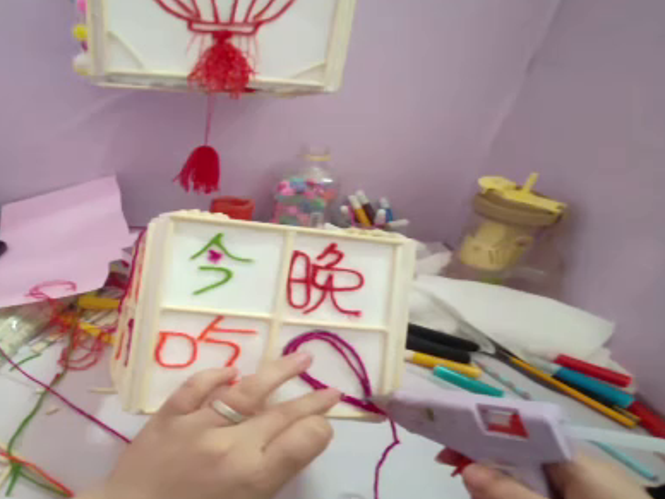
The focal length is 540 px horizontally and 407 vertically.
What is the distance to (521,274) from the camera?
2.150 feet

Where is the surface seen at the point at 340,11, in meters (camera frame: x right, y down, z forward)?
(0.003, -0.244, 0.435)

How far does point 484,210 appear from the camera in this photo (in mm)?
622

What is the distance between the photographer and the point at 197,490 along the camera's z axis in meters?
0.233

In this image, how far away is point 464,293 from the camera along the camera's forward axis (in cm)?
58.8

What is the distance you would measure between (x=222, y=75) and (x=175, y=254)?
0.209m

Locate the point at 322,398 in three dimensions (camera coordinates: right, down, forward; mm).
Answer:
(-6, 112, 305)

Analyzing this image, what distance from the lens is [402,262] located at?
0.347 metres

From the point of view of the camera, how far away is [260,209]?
73.1cm

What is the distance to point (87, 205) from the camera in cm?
62.1

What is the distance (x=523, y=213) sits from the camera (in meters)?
0.614

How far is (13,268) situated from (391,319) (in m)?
0.403

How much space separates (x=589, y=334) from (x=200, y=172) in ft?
1.441

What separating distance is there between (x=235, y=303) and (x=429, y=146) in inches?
22.57

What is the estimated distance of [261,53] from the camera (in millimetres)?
424

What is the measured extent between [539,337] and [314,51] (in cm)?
41.4

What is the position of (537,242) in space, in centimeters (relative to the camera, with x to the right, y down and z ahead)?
(21.2, -0.9, 62.9)

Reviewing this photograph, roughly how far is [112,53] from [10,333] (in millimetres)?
319
